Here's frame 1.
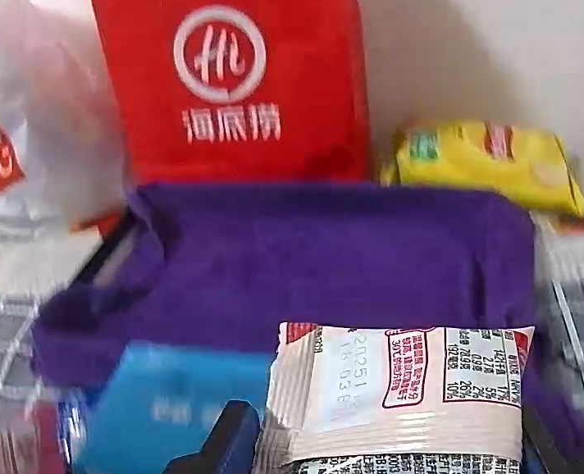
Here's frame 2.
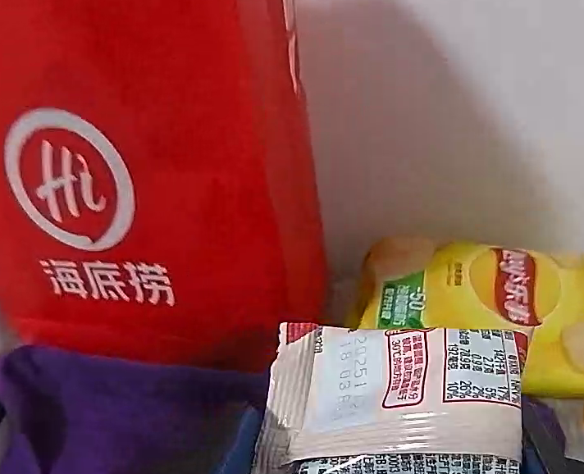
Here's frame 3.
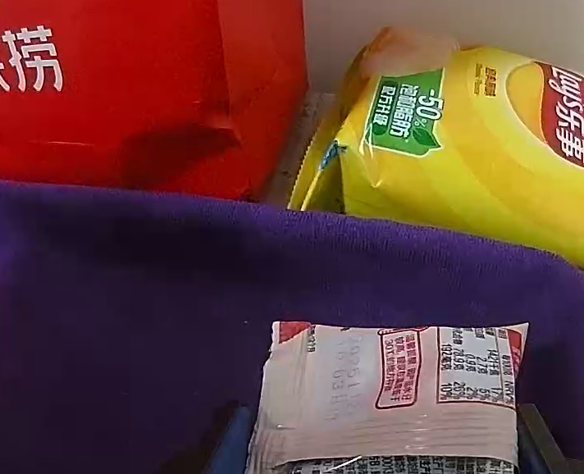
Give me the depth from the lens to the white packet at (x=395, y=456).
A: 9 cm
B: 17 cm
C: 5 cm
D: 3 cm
A
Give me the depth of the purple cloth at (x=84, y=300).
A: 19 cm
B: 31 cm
A
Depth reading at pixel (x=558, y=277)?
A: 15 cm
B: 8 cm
A
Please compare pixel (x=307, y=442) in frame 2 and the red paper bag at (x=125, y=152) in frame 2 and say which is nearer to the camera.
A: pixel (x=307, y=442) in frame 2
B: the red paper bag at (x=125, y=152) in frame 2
A
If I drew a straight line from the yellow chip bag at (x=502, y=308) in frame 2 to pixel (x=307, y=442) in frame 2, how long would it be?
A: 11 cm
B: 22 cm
B
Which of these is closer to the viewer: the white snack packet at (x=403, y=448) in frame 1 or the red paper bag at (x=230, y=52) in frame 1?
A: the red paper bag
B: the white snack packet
B
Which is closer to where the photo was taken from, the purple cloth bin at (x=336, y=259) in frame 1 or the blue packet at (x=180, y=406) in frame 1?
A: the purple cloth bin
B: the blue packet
B
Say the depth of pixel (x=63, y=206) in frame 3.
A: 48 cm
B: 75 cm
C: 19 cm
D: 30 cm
C
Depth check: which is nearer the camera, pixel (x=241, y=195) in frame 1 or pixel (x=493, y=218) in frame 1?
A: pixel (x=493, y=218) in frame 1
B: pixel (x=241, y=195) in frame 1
A
